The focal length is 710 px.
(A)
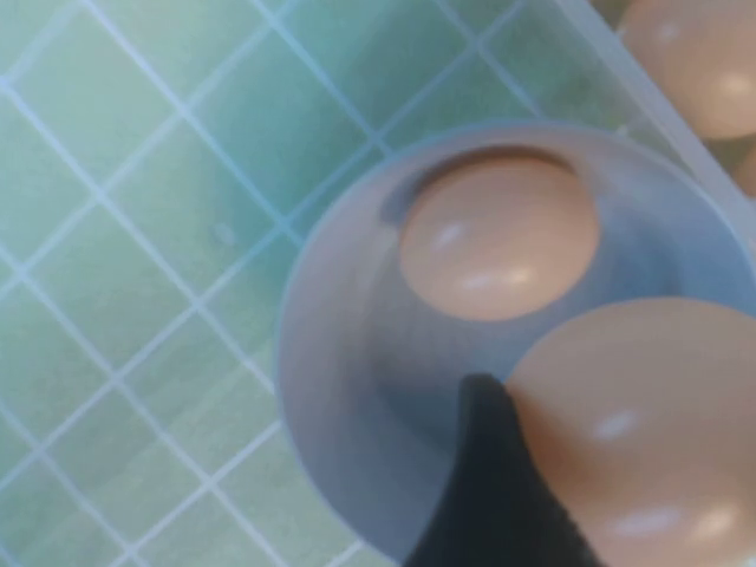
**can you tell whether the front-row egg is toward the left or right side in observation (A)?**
Right.

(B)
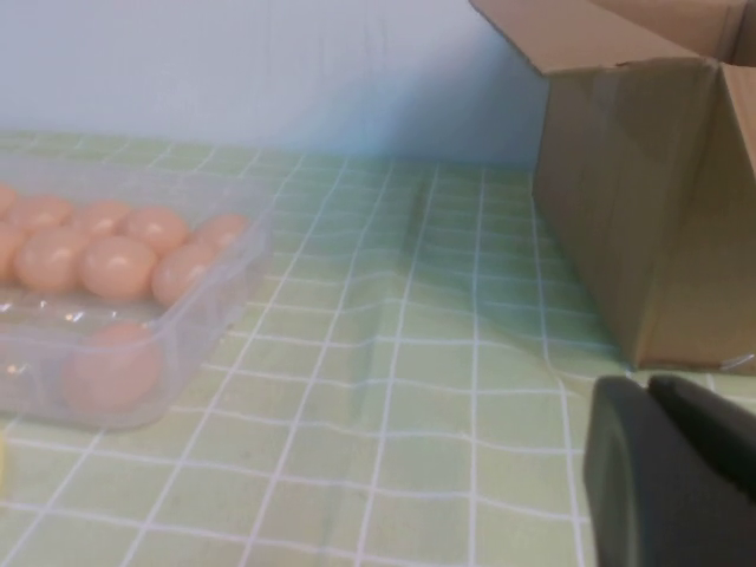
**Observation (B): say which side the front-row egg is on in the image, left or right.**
Left.

